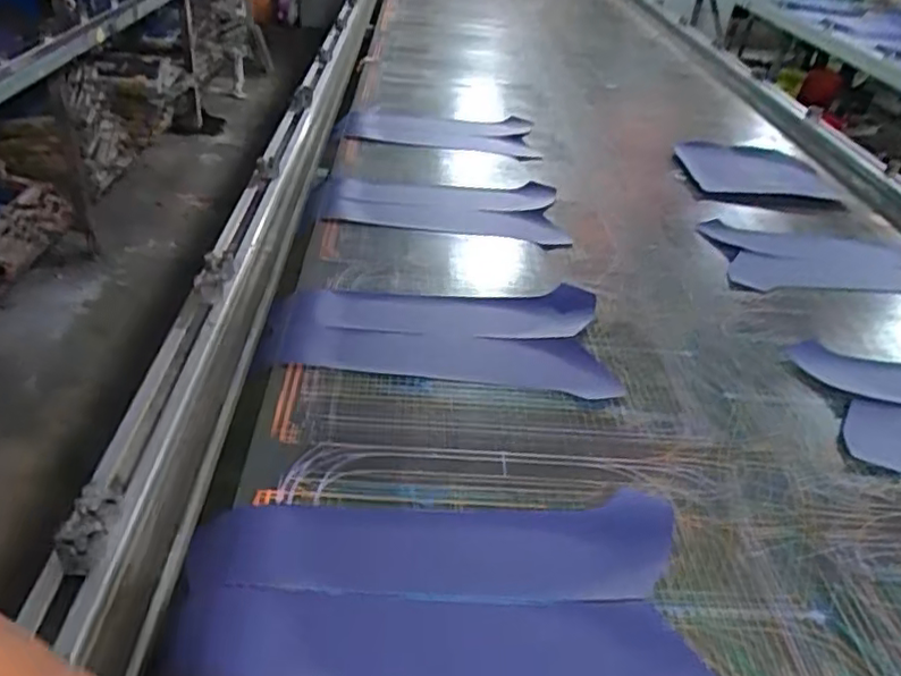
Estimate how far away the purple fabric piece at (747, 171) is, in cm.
158.3
